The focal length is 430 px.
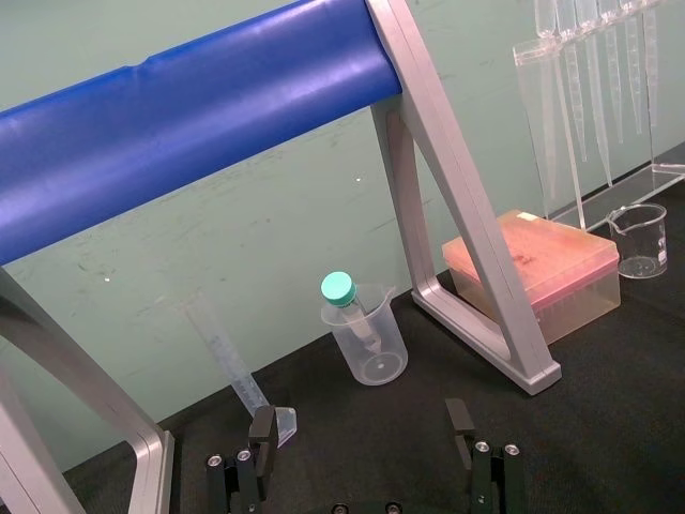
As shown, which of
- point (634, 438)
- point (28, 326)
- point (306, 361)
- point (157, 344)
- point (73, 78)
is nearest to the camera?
point (634, 438)

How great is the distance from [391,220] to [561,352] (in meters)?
0.455

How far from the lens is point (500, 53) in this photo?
0.687 metres

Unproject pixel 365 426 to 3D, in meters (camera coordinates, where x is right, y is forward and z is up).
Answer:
(0.014, 0.316, -0.127)

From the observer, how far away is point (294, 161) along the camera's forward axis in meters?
0.649

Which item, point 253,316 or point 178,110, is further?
point 253,316

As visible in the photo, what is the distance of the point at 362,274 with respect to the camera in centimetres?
74.3

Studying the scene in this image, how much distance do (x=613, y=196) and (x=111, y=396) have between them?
0.444 meters

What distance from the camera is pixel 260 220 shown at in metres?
0.666

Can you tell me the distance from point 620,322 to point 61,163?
36.8cm

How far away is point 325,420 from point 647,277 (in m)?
0.269

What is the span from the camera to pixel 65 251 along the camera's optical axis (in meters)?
0.611

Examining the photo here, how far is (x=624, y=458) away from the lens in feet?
0.711

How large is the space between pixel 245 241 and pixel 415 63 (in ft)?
1.563

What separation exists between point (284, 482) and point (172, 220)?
0.453 metres

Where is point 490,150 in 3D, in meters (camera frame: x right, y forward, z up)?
(0.253, 0.742, 0.187)

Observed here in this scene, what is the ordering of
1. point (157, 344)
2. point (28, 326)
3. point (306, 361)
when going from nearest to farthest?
point (28, 326)
point (306, 361)
point (157, 344)

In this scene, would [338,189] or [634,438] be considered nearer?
[634,438]

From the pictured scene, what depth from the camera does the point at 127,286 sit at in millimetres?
654

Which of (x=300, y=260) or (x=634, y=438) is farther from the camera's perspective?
(x=300, y=260)

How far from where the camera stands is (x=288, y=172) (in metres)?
0.652

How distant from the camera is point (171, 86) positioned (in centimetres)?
23.9

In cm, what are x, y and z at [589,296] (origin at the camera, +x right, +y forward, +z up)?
(16.9, 29.4, -2.7)
